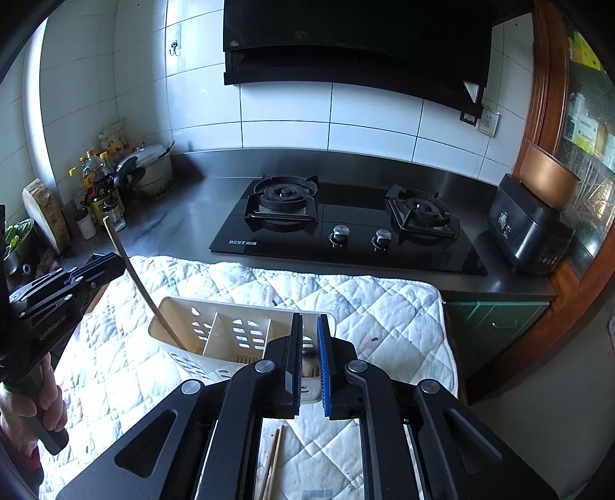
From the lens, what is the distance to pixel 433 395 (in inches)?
2.38

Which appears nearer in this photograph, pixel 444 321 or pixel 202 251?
pixel 444 321

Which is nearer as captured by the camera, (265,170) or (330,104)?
(330,104)

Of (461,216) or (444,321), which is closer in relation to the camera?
(444,321)

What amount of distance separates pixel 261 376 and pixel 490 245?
0.838 meters

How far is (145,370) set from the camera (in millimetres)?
294

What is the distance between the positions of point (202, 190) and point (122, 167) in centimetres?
33.2

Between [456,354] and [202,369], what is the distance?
0.399 metres

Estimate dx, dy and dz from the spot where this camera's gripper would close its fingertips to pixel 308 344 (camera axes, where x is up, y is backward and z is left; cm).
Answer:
(-5.3, -11.8, -0.1)

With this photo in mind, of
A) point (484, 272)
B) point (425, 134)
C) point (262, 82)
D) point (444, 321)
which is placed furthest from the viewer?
point (425, 134)

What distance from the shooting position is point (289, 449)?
0.237m

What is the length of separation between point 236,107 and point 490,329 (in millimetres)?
1169

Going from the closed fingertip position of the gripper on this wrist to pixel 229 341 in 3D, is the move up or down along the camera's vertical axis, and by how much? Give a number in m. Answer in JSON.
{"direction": "down", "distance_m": 0.066}

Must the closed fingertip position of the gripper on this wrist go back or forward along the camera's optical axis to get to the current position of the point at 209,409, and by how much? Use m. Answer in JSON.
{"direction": "back", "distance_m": 0.066}

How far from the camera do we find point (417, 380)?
0.306 meters

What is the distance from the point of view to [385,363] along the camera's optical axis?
0.332m

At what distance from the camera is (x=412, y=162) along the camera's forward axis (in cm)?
78.8

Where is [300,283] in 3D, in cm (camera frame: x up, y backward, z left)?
(-4.1, -44.6, 1.2)

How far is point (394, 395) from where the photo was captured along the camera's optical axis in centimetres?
6.3

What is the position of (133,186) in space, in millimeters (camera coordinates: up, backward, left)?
(268, -642, 612)

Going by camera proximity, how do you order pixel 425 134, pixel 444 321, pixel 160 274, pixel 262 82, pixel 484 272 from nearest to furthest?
pixel 444 321
pixel 160 274
pixel 484 272
pixel 262 82
pixel 425 134

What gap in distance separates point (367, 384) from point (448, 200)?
986 millimetres

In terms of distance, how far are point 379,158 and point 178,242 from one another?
2.386ft

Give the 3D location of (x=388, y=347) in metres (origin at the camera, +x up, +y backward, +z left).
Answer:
(-0.139, -0.354, -0.134)

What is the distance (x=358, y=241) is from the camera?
594 millimetres

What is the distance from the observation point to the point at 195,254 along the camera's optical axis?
53.8 cm

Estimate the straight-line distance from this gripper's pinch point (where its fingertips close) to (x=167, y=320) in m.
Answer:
0.196
